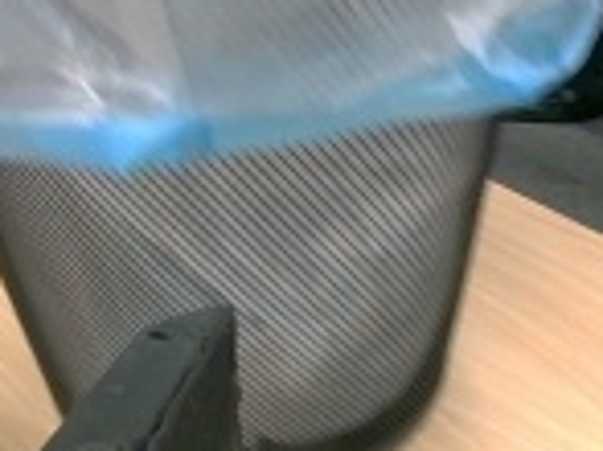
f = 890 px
is the bin @ (244, 125) further away than 0.4 m from cam
No
How far away from the viewer does the spot at (252, 383) sit?
Around 0.341 m
Give the 3D distance separating the bin @ (244, 125) and the spot at (252, 383).
Around 0.144 m
what's the real distance the spot at (375, 88) to the spot at (432, 424)
Around 0.210 m
Checking: how far is the spot at (276, 59) from my camera right now?
Around 0.222 m
Estimate depth: the spot at (334, 207).
Around 0.288 m
